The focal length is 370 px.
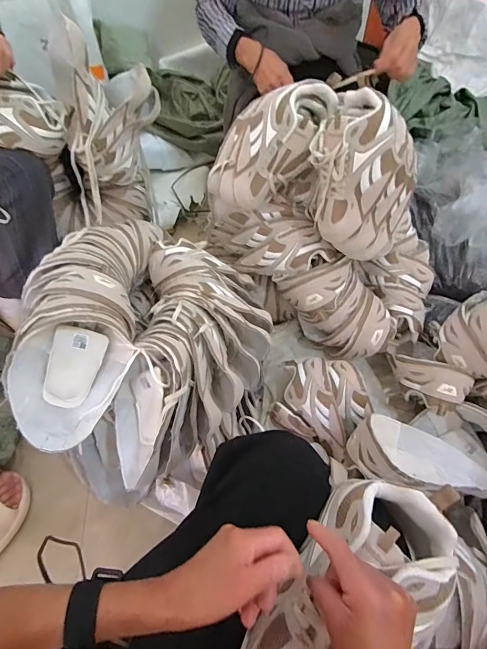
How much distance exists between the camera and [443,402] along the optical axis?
75.1cm

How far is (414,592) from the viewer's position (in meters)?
0.334

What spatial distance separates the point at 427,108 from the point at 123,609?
1548mm

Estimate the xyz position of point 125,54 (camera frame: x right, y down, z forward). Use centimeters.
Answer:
(-37.4, -85.5, 118.1)

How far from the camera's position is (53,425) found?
636 millimetres

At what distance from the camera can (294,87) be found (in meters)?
0.655

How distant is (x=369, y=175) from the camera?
0.638 meters

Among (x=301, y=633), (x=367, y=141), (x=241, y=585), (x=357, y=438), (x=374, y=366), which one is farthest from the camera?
(x=374, y=366)

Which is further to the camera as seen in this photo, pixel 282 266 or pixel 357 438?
pixel 282 266

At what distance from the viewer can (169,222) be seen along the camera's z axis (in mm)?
1206

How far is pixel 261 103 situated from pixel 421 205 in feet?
1.873

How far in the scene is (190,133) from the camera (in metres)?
1.278

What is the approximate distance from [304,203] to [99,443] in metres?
0.661

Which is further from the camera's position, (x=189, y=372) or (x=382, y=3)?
(x=382, y=3)

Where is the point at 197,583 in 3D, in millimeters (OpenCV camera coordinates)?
(-37, 207, 298)

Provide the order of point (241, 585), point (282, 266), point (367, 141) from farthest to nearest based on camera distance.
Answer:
point (282, 266) → point (367, 141) → point (241, 585)

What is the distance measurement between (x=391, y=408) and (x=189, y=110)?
1194mm

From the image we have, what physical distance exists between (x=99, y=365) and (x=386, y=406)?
62.4 centimetres

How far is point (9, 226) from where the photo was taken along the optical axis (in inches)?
30.50

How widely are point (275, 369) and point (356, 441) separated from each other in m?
0.263

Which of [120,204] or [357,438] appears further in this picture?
[120,204]

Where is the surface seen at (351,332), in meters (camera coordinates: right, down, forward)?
(0.244, 0.018, 0.841)

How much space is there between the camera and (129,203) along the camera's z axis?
37.84 inches
